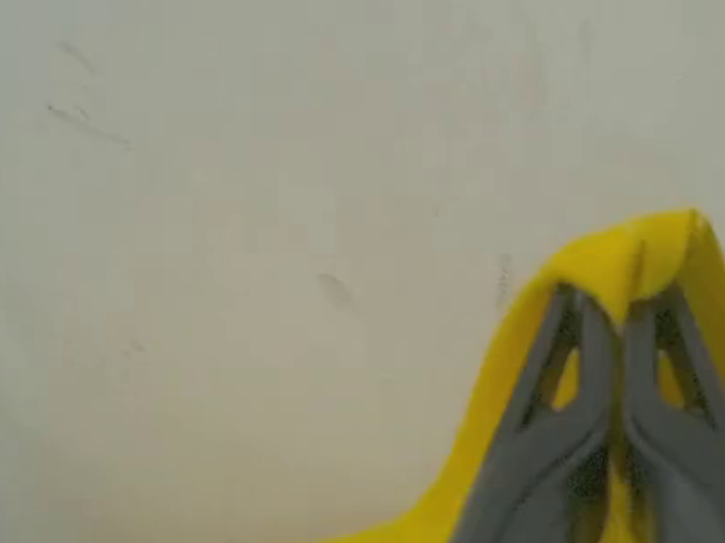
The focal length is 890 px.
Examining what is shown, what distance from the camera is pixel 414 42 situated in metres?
0.266

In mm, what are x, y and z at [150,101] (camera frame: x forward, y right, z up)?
(324, -69, 58)

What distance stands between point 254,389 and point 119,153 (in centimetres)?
9.9

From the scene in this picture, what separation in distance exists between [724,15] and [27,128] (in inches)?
9.85

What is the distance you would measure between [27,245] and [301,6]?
0.164 meters

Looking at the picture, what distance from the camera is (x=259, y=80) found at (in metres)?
0.299

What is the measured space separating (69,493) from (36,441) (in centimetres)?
2.9

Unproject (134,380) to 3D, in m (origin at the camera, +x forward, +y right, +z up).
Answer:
(0.396, -0.086, -0.041)

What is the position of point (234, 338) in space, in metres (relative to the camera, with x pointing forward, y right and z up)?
(0.358, -0.045, -0.024)

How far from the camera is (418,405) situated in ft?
1.095

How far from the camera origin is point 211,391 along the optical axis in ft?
1.242

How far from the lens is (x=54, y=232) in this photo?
1.232 ft

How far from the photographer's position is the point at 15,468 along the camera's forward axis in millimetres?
462

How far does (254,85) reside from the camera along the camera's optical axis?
0.987ft

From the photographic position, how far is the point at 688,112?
0.235m

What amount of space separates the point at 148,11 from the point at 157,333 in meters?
0.127

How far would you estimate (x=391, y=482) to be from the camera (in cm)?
35.9
